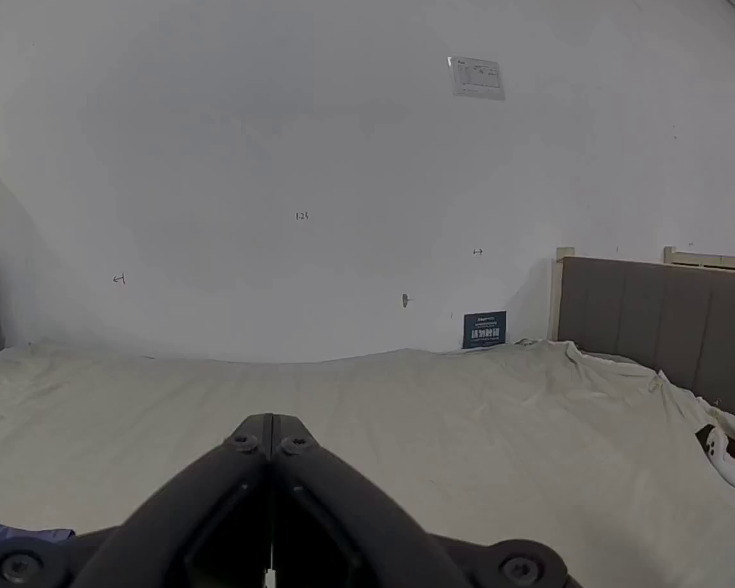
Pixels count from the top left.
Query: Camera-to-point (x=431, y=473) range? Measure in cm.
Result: 56.9
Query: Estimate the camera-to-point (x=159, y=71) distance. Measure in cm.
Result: 96.4
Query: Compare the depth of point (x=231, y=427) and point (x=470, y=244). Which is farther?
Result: point (x=470, y=244)
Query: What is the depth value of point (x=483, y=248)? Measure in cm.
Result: 127.6
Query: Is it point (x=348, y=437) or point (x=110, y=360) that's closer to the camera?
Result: point (x=348, y=437)
